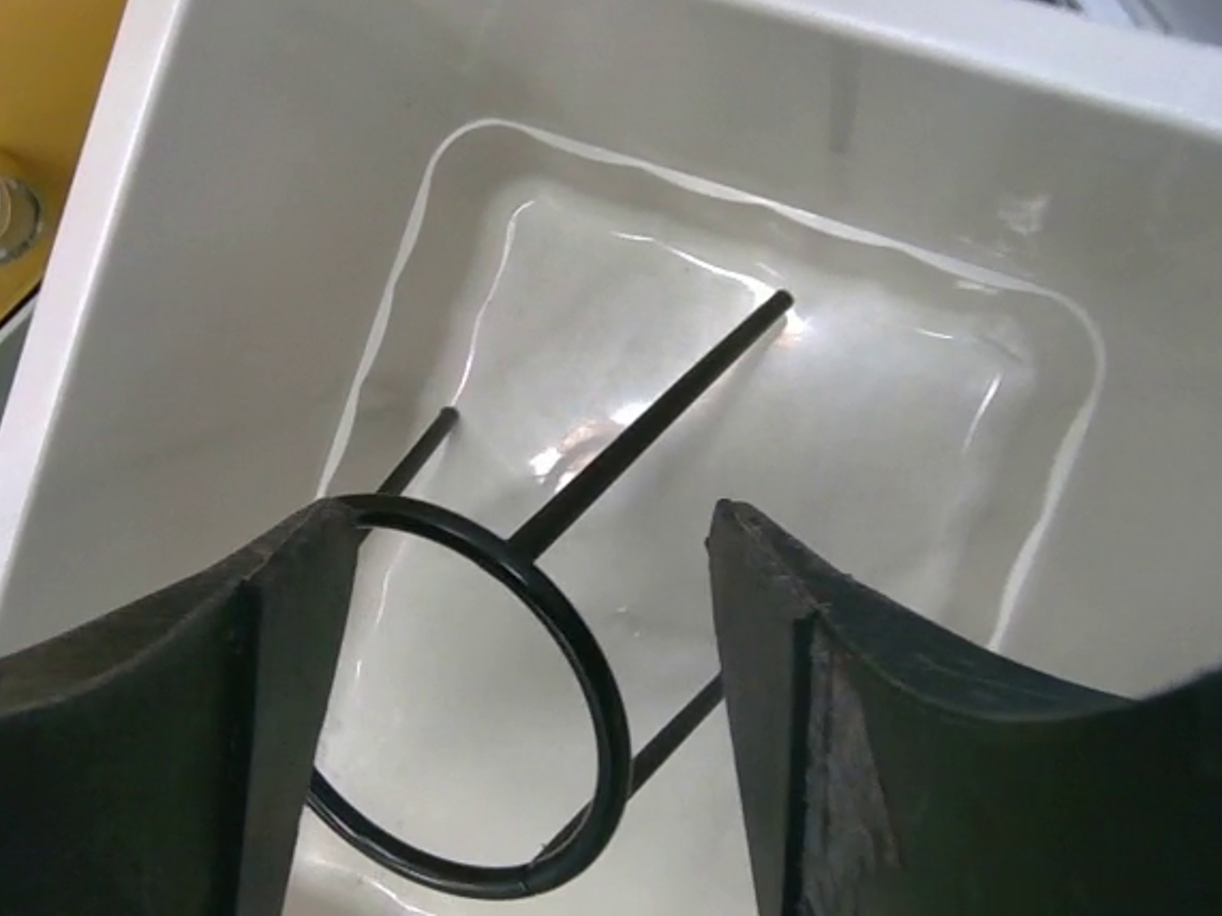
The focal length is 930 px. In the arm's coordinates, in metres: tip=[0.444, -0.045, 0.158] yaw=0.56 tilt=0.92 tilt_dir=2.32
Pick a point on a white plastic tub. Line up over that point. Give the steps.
White plastic tub: at (508, 123)
Spot straight below the gripper: (648, 481)
Offset right in the picture ~ -0.031 m
Offset up in the picture ~ 0.096 m
Picture right, in the arm's axes = (cos(yaw), sin(yaw)) = (cos(0.56), sin(0.56)) = (0.847, 0.531)
Picture up, in the arm's axes = (-sin(yaw), cos(yaw)) = (-0.531, 0.847)
Move = offset right * picture right + offset up * picture up = -0.031 * (0.847, 0.531) + 0.096 * (-0.531, 0.847) = (-0.077, 0.065) m
Target = tip + move = (0.444, -0.045) + (-0.077, 0.065) = (0.367, 0.020) m
Length of the move = sqrt((-0.077)**2 + 0.065**2) = 0.101 m
Lined up already (within 0.02 m)? 0.101 >= 0.02, so no
